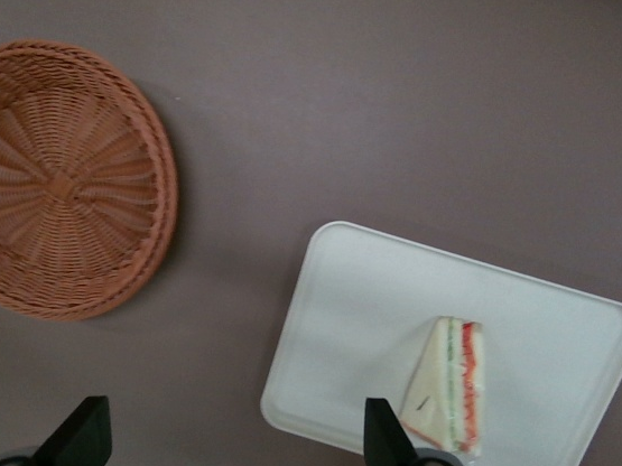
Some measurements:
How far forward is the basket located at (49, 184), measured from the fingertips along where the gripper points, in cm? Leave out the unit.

35.5

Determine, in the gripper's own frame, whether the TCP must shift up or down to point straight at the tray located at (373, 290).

down

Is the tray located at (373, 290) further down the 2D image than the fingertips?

No.

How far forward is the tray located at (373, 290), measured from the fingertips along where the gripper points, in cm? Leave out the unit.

33.3

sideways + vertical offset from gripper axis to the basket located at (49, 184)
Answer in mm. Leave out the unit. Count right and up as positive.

(-243, 86)

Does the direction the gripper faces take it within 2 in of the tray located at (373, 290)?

No.

